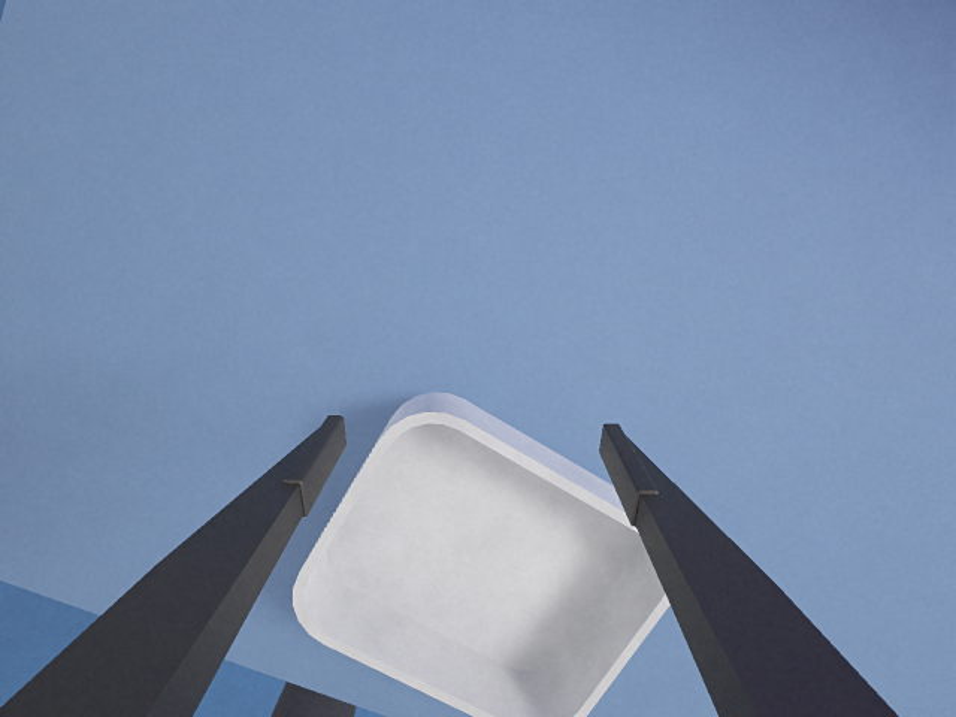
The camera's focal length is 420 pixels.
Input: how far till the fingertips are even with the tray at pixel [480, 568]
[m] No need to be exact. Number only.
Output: 0.12
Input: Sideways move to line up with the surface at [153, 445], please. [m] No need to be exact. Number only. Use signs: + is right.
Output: -0.23
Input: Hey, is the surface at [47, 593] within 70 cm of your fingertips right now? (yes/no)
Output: yes
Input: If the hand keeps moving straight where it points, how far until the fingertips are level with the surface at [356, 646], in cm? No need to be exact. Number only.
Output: 7
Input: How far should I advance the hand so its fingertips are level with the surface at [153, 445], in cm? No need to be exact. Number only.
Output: 13
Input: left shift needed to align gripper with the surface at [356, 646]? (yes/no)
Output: yes
